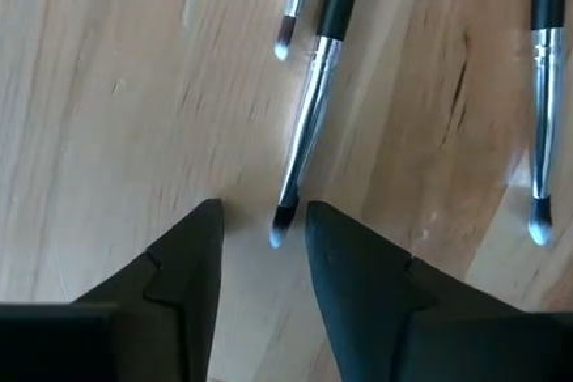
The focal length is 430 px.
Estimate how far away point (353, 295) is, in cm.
7.6
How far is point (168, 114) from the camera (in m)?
0.094
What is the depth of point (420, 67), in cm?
9.3
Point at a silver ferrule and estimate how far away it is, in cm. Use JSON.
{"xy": [550, 46], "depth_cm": 9.2}
